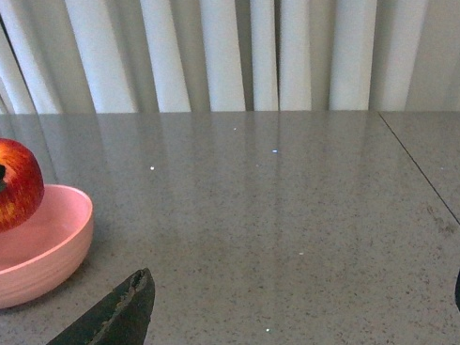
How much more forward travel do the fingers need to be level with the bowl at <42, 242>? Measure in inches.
Approx. 8.2 in.
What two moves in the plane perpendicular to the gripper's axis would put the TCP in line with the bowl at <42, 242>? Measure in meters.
Move 0.220 m left and 0.150 m down.
